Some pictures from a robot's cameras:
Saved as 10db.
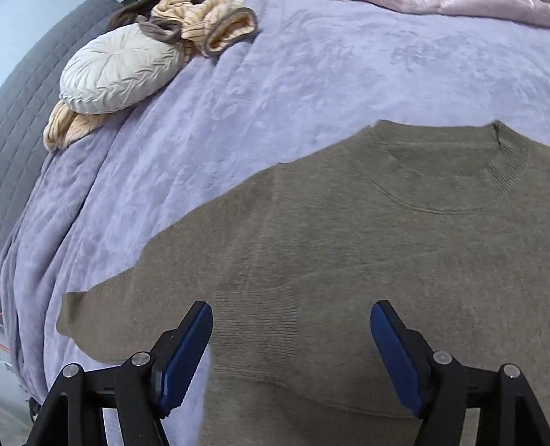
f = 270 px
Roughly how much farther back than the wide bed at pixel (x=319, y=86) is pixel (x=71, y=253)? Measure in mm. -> 133 mm farther.
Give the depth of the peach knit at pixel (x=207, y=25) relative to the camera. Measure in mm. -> The depth is 433 mm.
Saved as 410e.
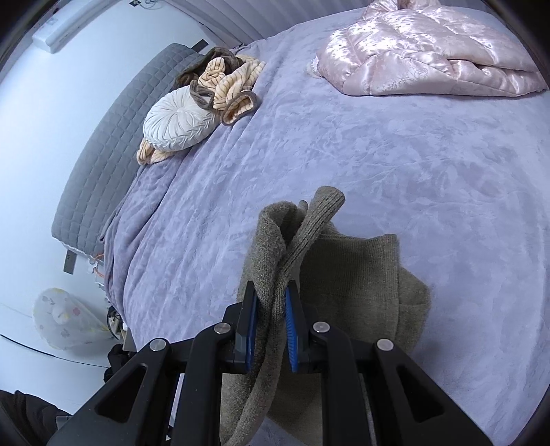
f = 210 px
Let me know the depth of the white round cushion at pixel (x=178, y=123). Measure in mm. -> It's 645 mm away.
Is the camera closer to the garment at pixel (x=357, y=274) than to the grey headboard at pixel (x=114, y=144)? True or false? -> true
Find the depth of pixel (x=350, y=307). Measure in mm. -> 212 mm, roughly.
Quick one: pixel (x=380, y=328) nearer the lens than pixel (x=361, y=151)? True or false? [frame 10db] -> true
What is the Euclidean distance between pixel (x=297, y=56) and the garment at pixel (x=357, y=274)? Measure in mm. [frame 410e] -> That's roughly 776 mm.
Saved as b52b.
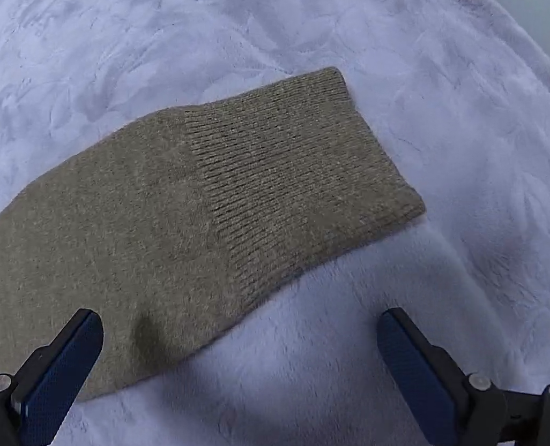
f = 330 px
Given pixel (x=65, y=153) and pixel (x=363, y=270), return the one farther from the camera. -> Pixel (x=65, y=153) is further away.
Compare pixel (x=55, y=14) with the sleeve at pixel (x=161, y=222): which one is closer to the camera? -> It looks like the sleeve at pixel (x=161, y=222) is nearer.
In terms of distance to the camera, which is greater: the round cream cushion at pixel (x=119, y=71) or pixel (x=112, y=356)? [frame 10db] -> The round cream cushion at pixel (x=119, y=71) is deeper.
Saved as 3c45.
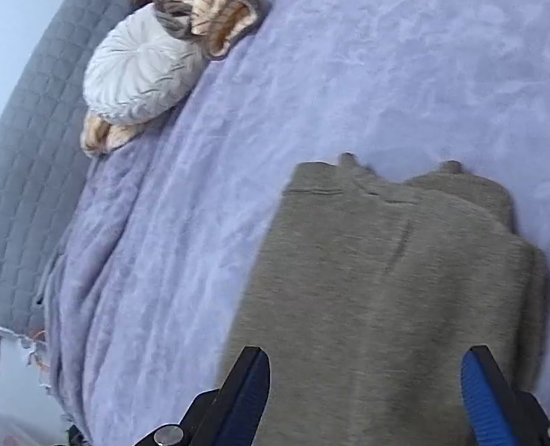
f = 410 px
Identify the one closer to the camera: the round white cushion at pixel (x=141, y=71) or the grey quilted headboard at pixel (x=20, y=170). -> The round white cushion sits closer.
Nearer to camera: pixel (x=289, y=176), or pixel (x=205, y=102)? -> Pretty sure it's pixel (x=289, y=176).
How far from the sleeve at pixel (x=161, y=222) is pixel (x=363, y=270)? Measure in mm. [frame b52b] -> Around 75 mm.
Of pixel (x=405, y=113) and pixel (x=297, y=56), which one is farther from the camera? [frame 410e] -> The farther one is pixel (x=297, y=56).
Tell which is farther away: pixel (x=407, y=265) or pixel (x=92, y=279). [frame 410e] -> Pixel (x=92, y=279) is the farther one.
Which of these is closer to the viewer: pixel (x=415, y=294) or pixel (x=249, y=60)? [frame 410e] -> Pixel (x=415, y=294) is nearer the lens.
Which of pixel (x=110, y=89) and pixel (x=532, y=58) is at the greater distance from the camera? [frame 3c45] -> Pixel (x=110, y=89) is further away.
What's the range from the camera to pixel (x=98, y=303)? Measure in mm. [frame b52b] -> 119 mm or so.
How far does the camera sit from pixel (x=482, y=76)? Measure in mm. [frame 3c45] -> 232 mm, roughly.
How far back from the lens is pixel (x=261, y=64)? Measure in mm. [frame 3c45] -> Somewhere near 559 mm.
